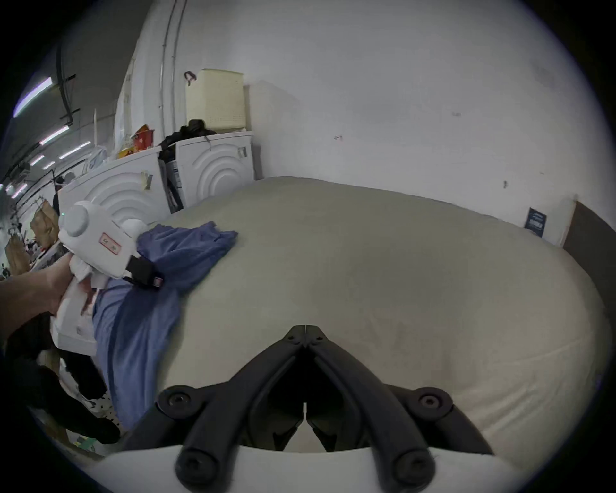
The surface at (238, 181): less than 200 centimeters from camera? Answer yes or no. yes
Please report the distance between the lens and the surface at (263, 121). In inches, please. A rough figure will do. 43 inches
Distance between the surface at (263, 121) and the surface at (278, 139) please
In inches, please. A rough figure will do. 8 inches
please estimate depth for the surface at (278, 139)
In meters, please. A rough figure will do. 1.12 meters
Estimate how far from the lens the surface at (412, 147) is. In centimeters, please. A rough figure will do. 74 centimeters
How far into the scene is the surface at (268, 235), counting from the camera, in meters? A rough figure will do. 0.46 meters
